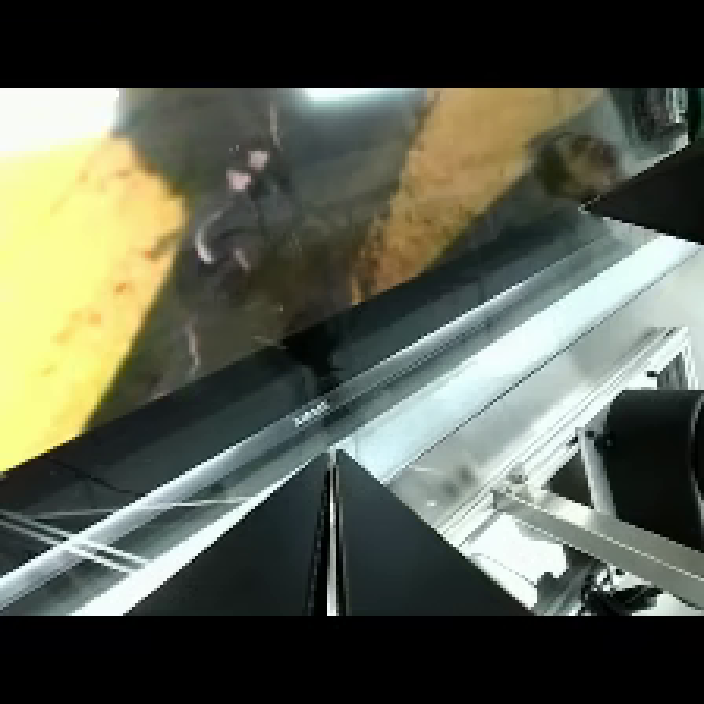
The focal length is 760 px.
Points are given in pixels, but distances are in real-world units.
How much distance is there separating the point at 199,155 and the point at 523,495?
1.039 feet

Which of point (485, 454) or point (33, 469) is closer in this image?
point (33, 469)

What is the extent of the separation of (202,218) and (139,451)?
12.4cm

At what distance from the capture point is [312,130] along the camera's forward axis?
44.7 cm

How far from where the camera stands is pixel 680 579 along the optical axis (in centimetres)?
40.3

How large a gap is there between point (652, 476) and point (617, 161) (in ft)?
0.991

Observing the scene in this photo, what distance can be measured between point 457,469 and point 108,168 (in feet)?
1.034

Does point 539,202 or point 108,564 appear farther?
point 539,202

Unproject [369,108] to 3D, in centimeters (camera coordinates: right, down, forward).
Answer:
(2.6, -16.3, 48.1)

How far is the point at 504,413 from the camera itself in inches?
22.84

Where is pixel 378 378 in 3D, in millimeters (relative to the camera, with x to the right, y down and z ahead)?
(32, 9, 486)

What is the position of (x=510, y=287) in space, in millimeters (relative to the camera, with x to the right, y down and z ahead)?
(145, -61, 599)

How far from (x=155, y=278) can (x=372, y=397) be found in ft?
0.556

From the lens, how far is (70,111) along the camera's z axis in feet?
1.125

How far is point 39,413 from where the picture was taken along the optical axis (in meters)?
0.333

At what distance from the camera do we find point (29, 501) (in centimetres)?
33.0

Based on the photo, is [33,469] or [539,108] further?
[539,108]

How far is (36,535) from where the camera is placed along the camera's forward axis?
13.05 inches

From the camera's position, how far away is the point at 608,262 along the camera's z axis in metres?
0.702

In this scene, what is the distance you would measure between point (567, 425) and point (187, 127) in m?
0.390

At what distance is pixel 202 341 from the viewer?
39.3cm
